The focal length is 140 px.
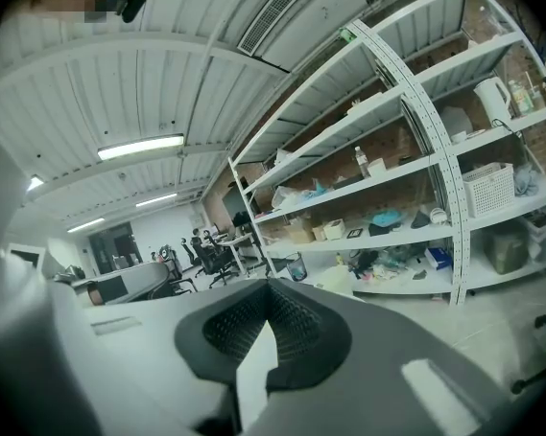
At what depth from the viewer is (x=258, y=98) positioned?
190.5 centimetres

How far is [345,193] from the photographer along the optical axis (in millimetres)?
938

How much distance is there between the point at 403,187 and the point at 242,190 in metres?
1.82

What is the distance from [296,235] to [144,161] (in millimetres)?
2717

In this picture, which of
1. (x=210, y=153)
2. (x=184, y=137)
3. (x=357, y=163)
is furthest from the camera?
(x=210, y=153)

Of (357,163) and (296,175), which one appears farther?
(296,175)

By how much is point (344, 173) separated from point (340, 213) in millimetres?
465

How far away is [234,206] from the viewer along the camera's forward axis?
2709 millimetres

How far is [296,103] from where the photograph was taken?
1017 millimetres

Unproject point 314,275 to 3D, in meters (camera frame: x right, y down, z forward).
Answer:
(0.461, 0.648, 1.552)

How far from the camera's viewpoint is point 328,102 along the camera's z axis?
1131mm

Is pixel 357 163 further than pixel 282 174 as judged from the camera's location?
No

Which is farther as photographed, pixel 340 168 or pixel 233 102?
pixel 233 102

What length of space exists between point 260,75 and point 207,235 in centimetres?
334.6

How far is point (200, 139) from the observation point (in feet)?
7.77

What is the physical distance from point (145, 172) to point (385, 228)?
4159mm

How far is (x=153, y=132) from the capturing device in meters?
1.60

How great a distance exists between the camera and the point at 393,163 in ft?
3.50

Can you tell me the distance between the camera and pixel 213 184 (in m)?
4.16

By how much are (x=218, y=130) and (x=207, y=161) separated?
122.0 cm

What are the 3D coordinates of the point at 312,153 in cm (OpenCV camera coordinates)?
(38.7, -62.3, 131.3)

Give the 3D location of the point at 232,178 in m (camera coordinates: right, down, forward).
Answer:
(-0.942, -0.916, 3.238)

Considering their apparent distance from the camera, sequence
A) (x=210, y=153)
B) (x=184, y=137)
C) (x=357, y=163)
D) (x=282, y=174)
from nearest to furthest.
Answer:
(x=357, y=163)
(x=282, y=174)
(x=184, y=137)
(x=210, y=153)
